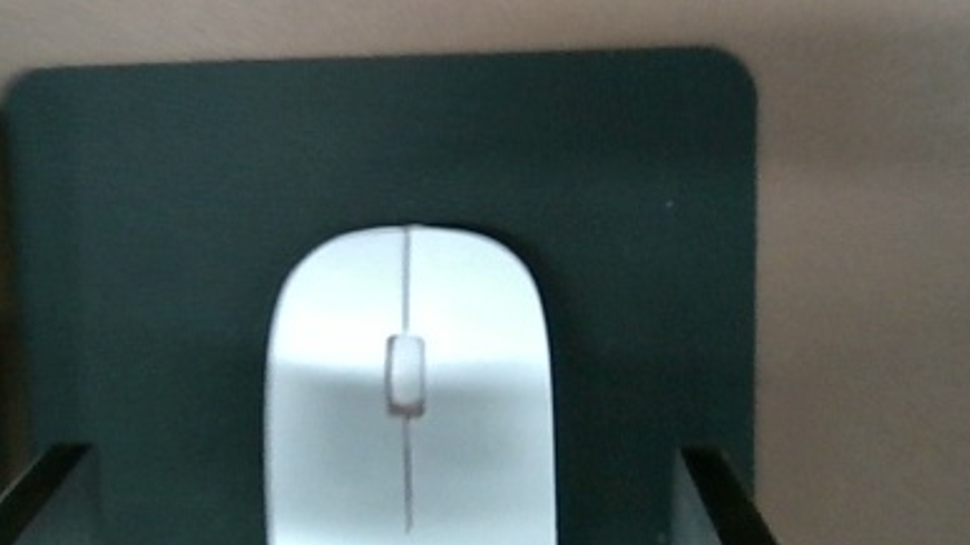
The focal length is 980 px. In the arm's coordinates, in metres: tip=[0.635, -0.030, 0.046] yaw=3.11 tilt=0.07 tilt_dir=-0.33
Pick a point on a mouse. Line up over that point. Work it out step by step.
Mouse: pixel (408, 463)
Where the gripper would land: (405, 436)
Gap right in the image: about 0.000 m
Gap up in the image: about -0.006 m
Image right, in the arm's axes = (cos(yaw), sin(yaw)) = (cos(3.11), sin(3.11)) = (-1.000, 0.032)
Image up, in the arm's axes = (-sin(yaw), cos(yaw)) = (-0.032, -1.000)
Move = gap right * image right + gap up * image up = 0.000 * (-1.000, 0.032) + (-0.006) * (-0.032, -1.000) = (0.000, 0.006) m
Target = tip + move = (0.635, -0.030) + (0.000, 0.006) = (0.635, -0.024) m
Length of the move = sqrt(0.000^2 + 0.006^2) = 0.006 m
Lined up before the move (within 0.02 m)? 0.006 < 0.02, so yes
